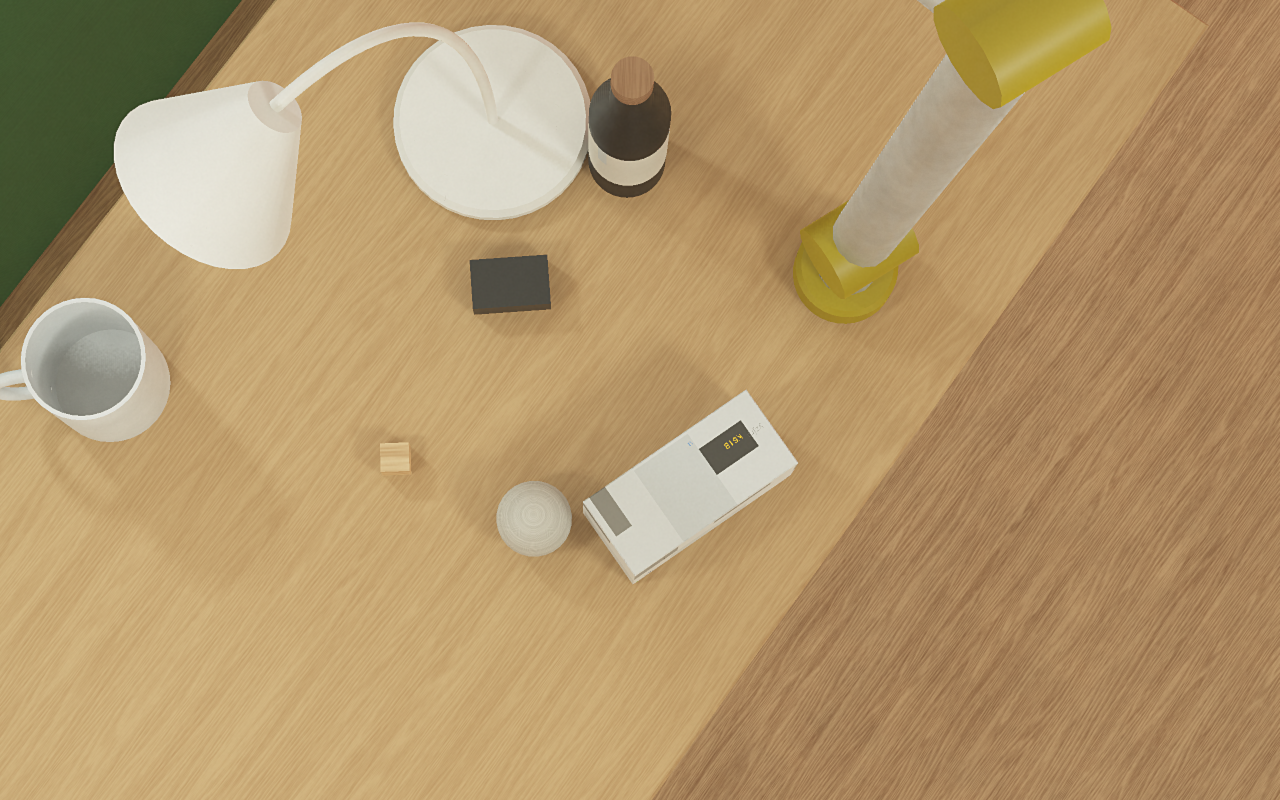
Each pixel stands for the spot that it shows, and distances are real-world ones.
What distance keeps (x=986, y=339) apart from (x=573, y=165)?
3.178ft

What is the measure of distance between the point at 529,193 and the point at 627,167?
108 millimetres

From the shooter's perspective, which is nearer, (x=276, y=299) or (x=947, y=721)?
(x=276, y=299)

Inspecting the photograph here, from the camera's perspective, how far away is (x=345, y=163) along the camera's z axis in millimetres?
1995

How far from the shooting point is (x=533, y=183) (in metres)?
1.977

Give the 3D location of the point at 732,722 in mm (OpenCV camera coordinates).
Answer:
(100, 347, 2768)

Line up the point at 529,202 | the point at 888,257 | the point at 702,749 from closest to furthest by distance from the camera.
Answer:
the point at 888,257 < the point at 529,202 < the point at 702,749

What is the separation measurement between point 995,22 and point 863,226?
49.4 cm

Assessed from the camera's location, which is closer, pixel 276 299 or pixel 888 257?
pixel 888 257

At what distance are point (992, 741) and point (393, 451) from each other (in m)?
1.059

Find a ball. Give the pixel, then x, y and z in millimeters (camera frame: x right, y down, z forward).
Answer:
(534, 518), at (-78, 88, 1898)

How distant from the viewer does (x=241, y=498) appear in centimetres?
195.3

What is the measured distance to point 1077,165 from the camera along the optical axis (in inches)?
79.05

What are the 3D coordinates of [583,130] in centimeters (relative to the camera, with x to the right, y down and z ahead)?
(-4.4, -20.8, 198.5)

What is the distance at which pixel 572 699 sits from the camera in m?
1.935

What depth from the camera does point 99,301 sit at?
1.859 m

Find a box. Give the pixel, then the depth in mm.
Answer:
[689,486], 1887 mm

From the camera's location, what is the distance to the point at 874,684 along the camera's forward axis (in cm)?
277.7

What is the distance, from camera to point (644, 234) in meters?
1.992
